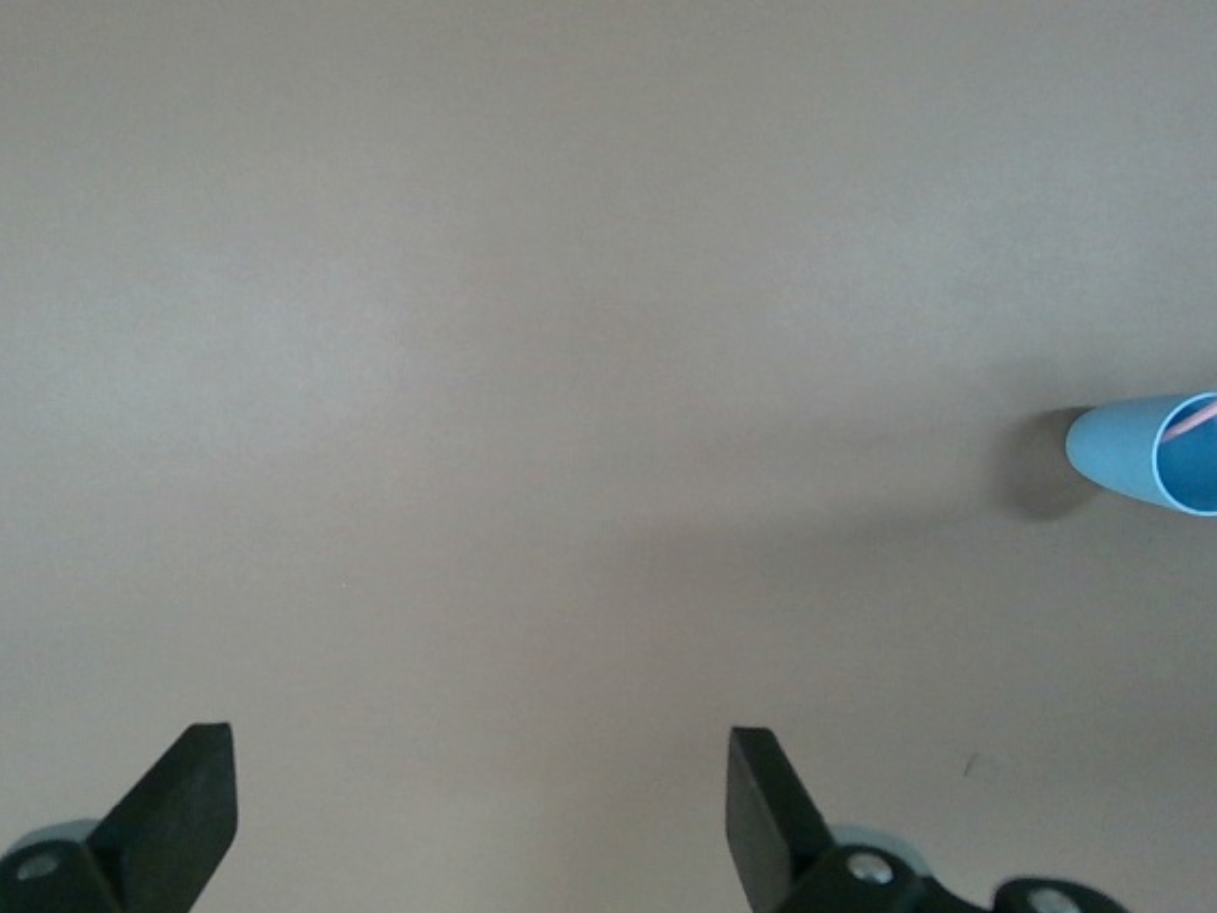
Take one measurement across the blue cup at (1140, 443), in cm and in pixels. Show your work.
True size ~ 6.6 cm
Edges: (1140, 400), (1140, 499)
Apparent size = 499 - 400 = 99 px
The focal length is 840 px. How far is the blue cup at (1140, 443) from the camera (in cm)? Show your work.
Distance = focal length * true size / apparent size = 840 * 6.6 / 99 = 56.0 cm
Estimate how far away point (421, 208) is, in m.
0.60
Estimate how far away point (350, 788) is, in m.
0.63
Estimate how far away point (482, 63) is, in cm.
58.9
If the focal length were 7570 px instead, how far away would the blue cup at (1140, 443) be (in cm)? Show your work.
Distance = focal length * true size / apparent size = 7570 * 6.6 / 99 = 504.7 cm
